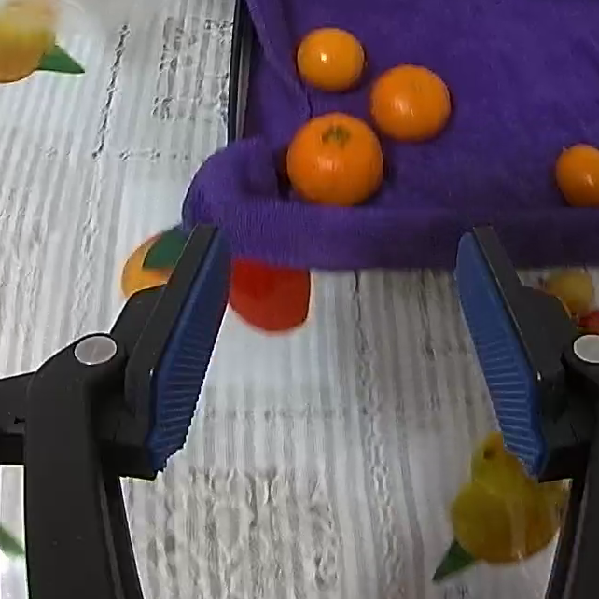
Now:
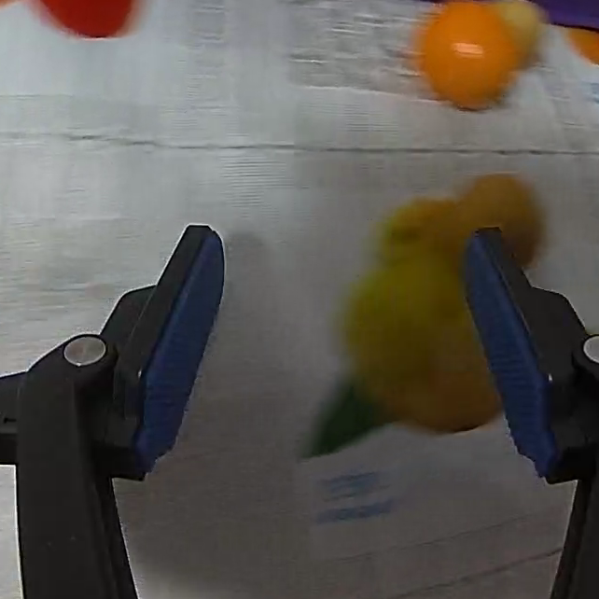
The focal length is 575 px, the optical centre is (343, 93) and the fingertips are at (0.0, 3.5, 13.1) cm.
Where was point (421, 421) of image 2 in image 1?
[499, 558]
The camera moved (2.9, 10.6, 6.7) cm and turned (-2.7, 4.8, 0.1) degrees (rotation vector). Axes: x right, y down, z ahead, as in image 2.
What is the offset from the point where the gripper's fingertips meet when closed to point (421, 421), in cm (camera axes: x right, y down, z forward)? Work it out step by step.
In image 1: (499, 558)
Lens distortion: too large to triangulate
Estimated depth ~ 11.7 cm
Right of the camera ~ 1.8 cm
Down from the camera ~ 7.6 cm
From the fingertips = (right, down, depth) - fingertips = (1.8, 7.6, 11.7) - (0.0, 3.5, 13.1) = (1.8, 4.1, -1.4) cm
If I closed now, would that point be between the fingertips? no
